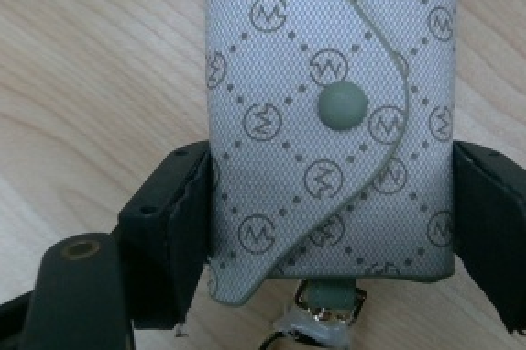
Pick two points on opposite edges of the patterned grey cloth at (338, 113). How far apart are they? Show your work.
Real size ≈ 5.2 cm
Opposite edges: (211, 113), (451, 113)
Size in pixels = 451 - 211 = 240 px
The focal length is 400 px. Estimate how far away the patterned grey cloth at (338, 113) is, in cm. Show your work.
Depth = focal length * real size / size in pixels = 400 * 5.2 / 240 = 8.7 cm
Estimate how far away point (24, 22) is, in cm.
12.5
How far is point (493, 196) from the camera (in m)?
0.08
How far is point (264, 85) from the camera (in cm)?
8.4
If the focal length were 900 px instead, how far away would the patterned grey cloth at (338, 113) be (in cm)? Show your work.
Depth = focal length * real size / size in pixels = 900 * 5.2 / 240 = 19.5 cm
